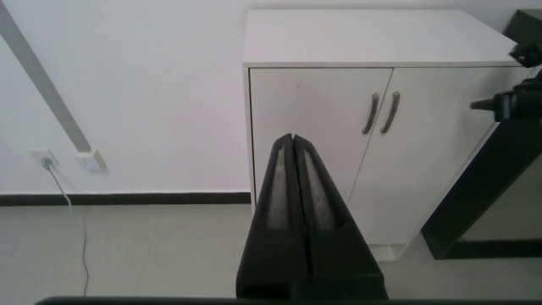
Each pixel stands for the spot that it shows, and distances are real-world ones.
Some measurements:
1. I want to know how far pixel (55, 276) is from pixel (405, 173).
107.4 centimetres.
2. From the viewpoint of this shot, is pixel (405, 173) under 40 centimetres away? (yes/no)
No.
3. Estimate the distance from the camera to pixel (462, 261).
93.2 centimetres.
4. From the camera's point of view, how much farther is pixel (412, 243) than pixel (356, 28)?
47.2 centimetres.
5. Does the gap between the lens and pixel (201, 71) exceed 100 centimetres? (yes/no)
No.
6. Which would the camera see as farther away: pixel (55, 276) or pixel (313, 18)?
Pixel (55, 276).
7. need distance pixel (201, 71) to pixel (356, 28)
37.0 centimetres.
